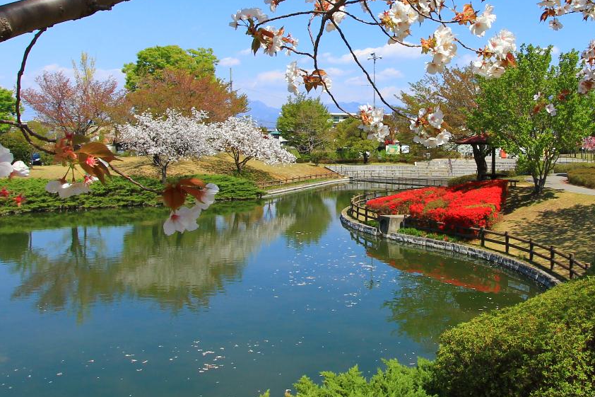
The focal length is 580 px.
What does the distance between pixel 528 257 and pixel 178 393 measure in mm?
8170

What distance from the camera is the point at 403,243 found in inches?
661

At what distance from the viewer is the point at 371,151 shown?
44201mm

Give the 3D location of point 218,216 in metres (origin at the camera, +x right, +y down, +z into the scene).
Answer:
(-2.85, 0.56, 23.83)

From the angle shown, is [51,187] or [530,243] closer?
[51,187]

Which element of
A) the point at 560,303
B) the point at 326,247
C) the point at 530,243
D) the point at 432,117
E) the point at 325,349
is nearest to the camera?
the point at 432,117

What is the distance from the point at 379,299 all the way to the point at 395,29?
9670 millimetres

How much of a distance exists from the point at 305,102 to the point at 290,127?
219cm

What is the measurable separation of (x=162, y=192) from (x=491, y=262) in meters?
13.1

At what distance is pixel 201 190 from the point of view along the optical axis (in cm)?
172

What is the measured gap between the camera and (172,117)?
31.2 m

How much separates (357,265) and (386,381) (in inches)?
366

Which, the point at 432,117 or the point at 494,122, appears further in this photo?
the point at 494,122

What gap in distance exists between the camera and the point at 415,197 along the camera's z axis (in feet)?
65.6

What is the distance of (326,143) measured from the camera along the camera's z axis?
43.0m

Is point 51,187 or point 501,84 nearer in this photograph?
point 51,187

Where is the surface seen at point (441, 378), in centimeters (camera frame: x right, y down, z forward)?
(132, 158, 529)

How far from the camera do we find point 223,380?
27.6ft

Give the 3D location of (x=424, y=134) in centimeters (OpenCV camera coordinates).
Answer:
(67, -33, 296)

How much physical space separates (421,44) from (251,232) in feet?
57.9

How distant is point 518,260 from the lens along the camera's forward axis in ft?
42.0

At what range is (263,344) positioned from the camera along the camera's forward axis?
966cm

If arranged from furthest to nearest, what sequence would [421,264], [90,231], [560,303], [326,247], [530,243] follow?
[90,231] → [326,247] → [421,264] → [530,243] → [560,303]
